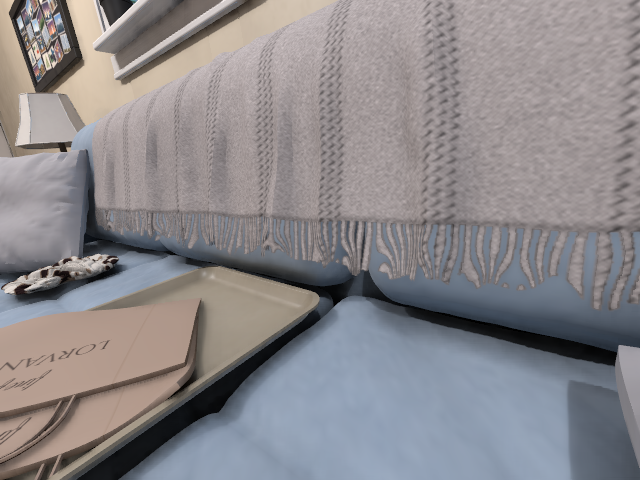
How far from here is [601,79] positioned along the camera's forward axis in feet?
0.741

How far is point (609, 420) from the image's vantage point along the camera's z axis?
0.236 m

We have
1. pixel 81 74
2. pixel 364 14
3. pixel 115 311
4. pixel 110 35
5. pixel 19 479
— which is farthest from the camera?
pixel 81 74

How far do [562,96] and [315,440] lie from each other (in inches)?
13.79

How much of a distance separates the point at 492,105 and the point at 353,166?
0.153 meters

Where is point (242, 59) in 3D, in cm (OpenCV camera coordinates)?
(-12.8, -29.9, 48.9)

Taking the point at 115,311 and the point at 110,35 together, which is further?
the point at 110,35

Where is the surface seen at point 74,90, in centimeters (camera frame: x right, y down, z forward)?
(-135.3, -82.4, 163.0)

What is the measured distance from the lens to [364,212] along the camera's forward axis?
359 millimetres

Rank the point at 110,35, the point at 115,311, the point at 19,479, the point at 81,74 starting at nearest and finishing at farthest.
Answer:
the point at 19,479
the point at 115,311
the point at 110,35
the point at 81,74

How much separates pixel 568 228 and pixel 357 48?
0.948ft

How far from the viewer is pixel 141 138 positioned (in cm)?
70.7

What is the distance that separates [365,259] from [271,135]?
0.237 metres

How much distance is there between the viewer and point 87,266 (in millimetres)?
691

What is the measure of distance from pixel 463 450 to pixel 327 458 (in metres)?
0.105

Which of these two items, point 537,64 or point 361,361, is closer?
point 537,64

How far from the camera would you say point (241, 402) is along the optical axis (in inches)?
11.82

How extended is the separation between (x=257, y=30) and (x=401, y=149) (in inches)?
27.70

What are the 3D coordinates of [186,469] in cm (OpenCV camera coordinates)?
(-10.5, 18.1, 23.4)

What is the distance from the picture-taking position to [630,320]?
240 mm

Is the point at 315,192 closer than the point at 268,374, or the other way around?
the point at 268,374

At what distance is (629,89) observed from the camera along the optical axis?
21.7 cm

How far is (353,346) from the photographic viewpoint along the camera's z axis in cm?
35.6
